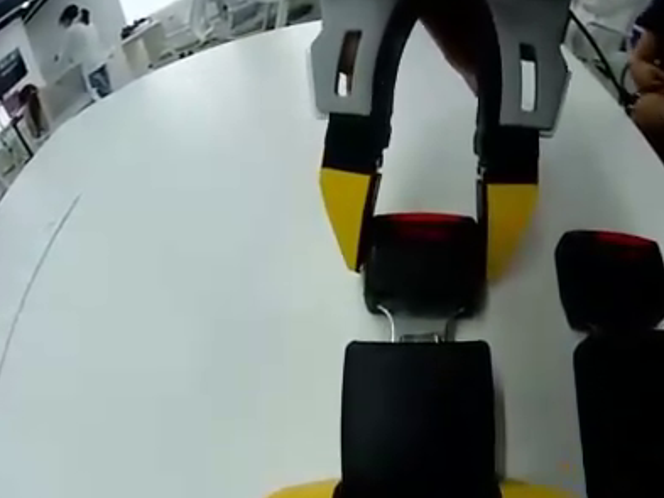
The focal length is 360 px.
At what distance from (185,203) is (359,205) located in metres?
0.162

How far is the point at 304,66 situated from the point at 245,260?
0.293 m

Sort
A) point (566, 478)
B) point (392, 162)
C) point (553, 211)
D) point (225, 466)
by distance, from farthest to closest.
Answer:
point (392, 162)
point (553, 211)
point (225, 466)
point (566, 478)

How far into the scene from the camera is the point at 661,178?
185mm

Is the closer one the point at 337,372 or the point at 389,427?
the point at 389,427

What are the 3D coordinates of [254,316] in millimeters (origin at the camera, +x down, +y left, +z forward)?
(33, 40, 177)

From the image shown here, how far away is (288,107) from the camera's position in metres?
0.317

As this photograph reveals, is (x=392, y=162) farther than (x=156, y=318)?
Yes

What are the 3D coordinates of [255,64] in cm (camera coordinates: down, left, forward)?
(-25.3, 11.5, 44.1)

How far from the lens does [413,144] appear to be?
24.1cm

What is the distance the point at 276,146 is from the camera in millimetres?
273

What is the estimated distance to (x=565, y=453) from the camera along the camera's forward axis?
4.02 inches

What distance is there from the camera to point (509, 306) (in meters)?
0.149

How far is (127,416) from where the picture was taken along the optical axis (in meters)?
0.158

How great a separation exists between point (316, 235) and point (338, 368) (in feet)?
0.261

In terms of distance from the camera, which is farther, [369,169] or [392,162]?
[392,162]

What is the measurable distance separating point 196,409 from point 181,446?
2.0cm

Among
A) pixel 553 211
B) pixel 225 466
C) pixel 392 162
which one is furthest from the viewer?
pixel 392 162

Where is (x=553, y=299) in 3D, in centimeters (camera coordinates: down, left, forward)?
(2.2, -10.5, 14.6)

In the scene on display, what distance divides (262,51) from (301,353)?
49.2 cm

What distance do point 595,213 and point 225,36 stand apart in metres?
2.540

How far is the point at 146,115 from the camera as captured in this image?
42.8cm

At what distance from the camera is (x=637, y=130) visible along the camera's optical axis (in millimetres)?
227
